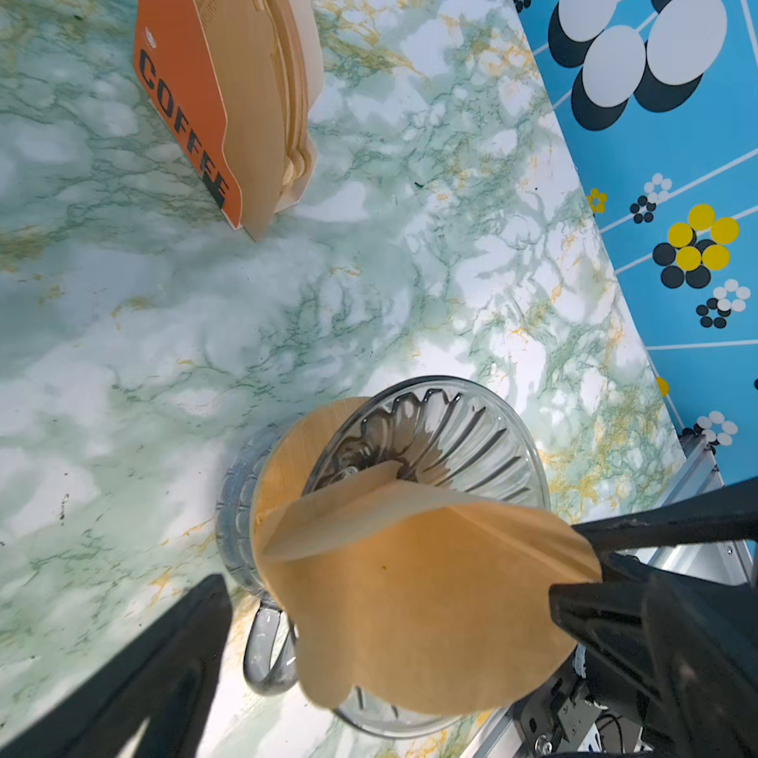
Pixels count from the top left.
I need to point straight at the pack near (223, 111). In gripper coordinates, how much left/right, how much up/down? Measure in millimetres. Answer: It's 109 millimetres left and 93 millimetres up in the gripper's frame.
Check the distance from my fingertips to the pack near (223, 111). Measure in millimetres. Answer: Close to 241 millimetres.
